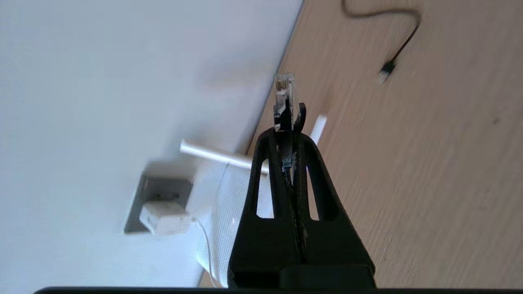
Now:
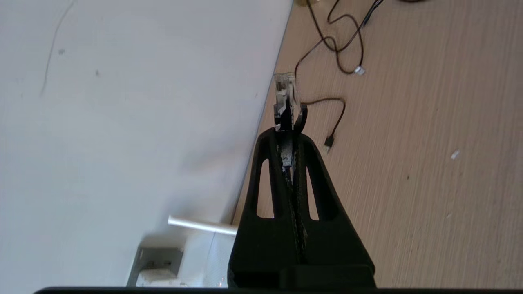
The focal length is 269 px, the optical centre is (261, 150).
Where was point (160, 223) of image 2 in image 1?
[168, 150]
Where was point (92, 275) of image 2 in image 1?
[87, 204]
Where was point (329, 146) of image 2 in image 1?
[388, 73]
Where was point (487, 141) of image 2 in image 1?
out of view
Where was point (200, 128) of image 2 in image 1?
[221, 32]
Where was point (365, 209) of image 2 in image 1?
[428, 154]
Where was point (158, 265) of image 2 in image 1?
[165, 198]
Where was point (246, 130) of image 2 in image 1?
[274, 44]
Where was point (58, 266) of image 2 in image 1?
[43, 192]
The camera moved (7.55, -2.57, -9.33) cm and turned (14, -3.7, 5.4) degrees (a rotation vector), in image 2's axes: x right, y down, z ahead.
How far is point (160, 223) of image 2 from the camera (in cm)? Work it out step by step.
Match in image 1: (168, 150)
Lens distortion: small
With the camera's turn undone = (168, 150) rotated by (-14, 3.7, -5.4) degrees = (188, 225)
Parallax in x = 188 - 160 = 28 px
Pixels from centre = 188 - 261 = -73 px
Depth = (focal length × move right - pixels from centre × move ahead) / parallax = (269 × 7.55 - (-73) × (-9.33)) / 28 = (2030.95 - 681.09) / 28 = 1349.86 / 28 = 48.2 cm
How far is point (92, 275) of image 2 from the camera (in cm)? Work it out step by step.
Match in image 1: (87, 204)
Lens distortion: small
With the camera's turn undone = (87, 204) rotated by (-14, 3.7, -5.4) degrees = (106, 290)
Parallax in y = 290 - 275 = 15 px
Pixels from centre = 290 - 150 = 140 px
Depth = (focal length × move down - pixels from centre × move ahead) / parallax = (269 × (-2.57) - 140 × (-9.33)) / 15 = (-691.33 - (-1306.2)) / 15 = 614.87 / 15 = 41.0 cm
